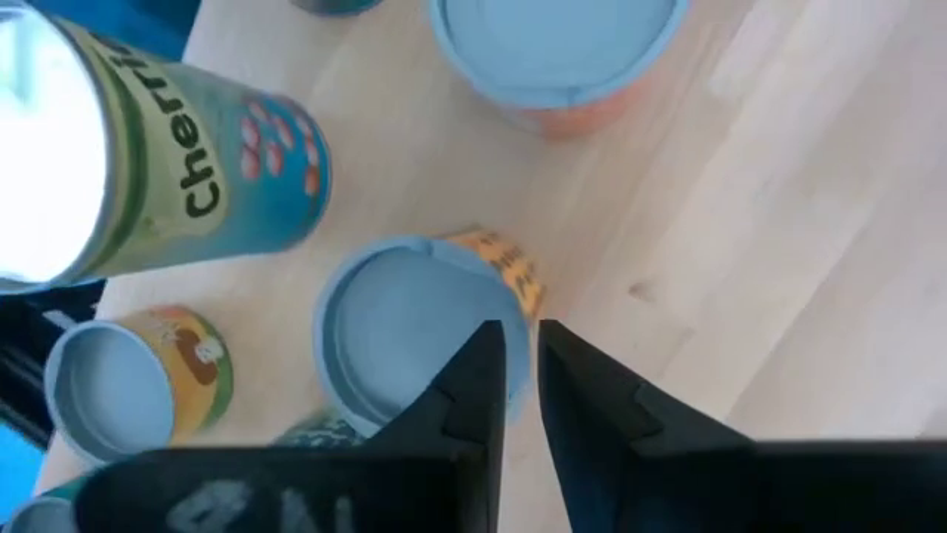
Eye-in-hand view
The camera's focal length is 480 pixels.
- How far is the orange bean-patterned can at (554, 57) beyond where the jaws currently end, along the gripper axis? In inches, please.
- 1.3in.
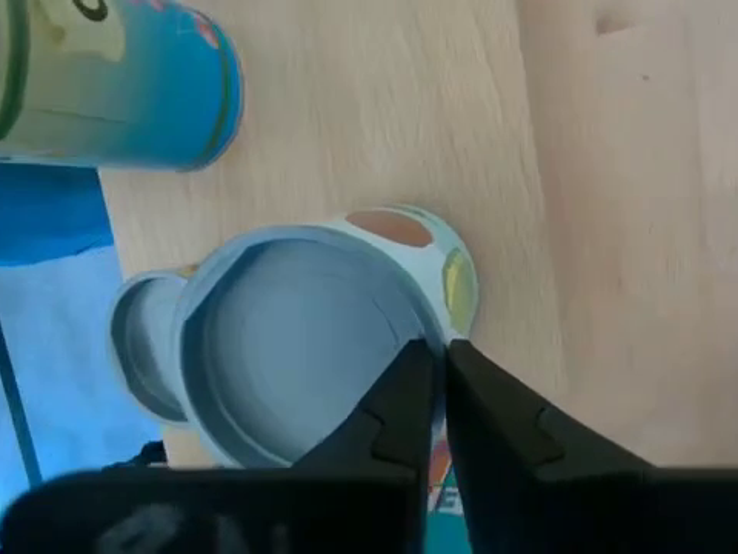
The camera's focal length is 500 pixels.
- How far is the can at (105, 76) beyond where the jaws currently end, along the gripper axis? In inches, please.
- 2.1in.
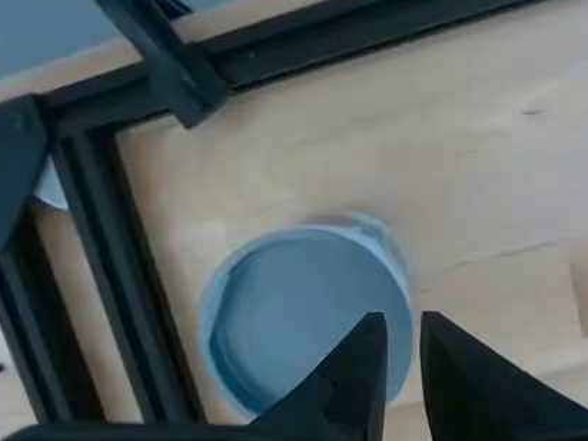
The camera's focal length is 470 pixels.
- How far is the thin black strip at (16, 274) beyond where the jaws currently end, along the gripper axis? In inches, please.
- 3.7in.
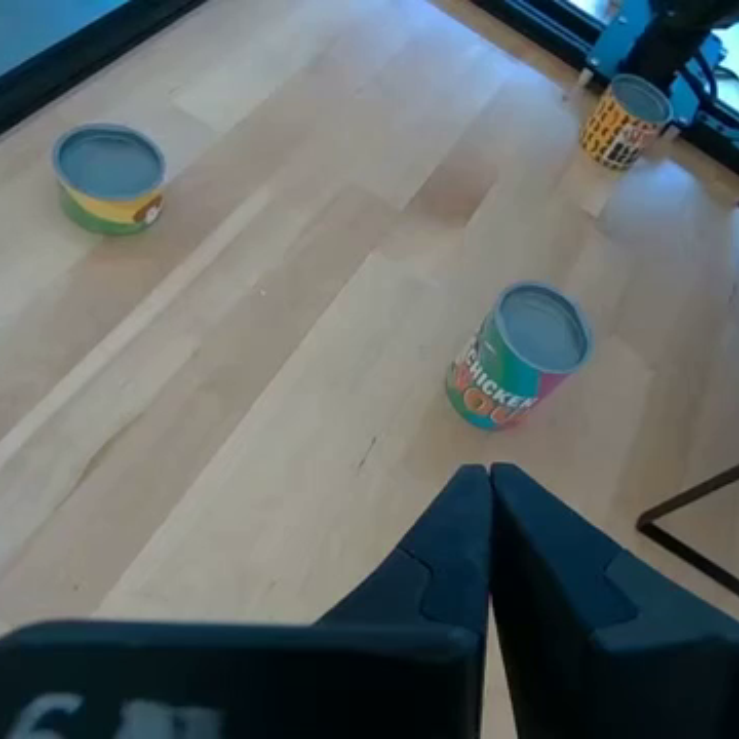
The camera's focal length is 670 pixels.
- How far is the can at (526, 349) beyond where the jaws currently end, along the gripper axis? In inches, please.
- 10.9in.
